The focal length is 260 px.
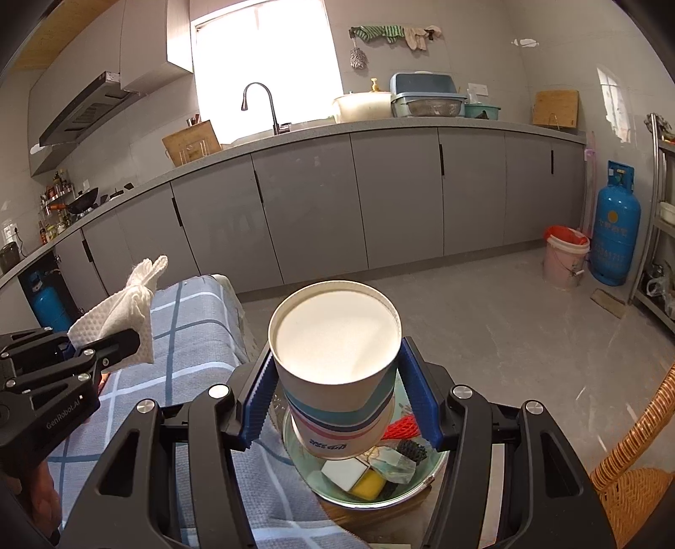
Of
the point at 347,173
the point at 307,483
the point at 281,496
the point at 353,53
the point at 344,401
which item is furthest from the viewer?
the point at 353,53

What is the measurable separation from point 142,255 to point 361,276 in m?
1.197

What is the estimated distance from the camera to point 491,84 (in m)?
1.262

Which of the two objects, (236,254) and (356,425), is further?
(236,254)

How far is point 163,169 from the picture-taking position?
55.07 inches

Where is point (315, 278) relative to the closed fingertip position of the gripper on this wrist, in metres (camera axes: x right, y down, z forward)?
(-0.113, -0.031, 1.148)

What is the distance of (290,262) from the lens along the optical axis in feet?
4.016

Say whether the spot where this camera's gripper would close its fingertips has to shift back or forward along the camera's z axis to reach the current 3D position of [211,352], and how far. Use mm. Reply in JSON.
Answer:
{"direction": "forward", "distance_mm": 169}

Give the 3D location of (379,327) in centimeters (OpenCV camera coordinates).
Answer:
(1.6, 1.9, 9.7)

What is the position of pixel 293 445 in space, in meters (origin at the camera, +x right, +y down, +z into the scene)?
(-0.059, 0.223, 0.290)

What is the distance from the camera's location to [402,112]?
3.559 ft

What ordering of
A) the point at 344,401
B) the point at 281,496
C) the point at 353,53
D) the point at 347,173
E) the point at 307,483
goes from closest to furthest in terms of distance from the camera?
the point at 344,401 < the point at 281,496 < the point at 307,483 < the point at 347,173 < the point at 353,53

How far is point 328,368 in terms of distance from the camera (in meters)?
0.084

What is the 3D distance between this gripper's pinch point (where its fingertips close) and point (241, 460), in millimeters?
148

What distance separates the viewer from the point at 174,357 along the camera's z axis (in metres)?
0.288

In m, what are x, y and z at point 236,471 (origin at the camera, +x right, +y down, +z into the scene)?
(-0.082, 0.156, 0.155)

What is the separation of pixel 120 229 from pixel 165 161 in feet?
2.089

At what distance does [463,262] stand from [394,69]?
50.76 inches

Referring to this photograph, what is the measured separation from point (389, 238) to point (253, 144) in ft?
2.454

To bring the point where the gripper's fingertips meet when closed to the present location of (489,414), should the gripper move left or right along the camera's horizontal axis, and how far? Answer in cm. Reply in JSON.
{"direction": "right", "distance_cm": 4.3}

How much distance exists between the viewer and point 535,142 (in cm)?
97.6

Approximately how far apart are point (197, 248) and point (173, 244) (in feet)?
0.472

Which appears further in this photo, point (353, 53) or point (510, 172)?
point (353, 53)

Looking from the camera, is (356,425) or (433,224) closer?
(356,425)

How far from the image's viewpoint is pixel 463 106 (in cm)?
99.8

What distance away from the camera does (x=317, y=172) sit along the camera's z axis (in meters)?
1.035

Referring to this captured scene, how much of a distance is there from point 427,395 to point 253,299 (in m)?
1.344
